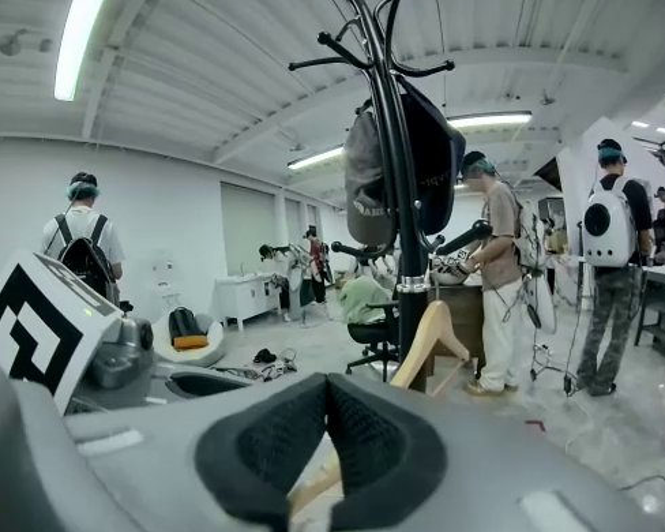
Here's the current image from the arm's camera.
What's the range from the camera to pixel (338, 217)?
Answer:
Approx. 5.32 m.
How far apart are pixel (158, 353) and pixel (222, 348) in real space, point to point?
Answer:
Approx. 0.72 m.
So which is further, pixel (280, 321) or pixel (481, 341)?
Answer:
Pixel (280, 321).
Pixel (280, 321) to pixel (338, 217), how far?
Answer:
Approx. 3.10 m.
What is the depth value of pixel (222, 348)?
Answer:
Approx. 2.14 m.
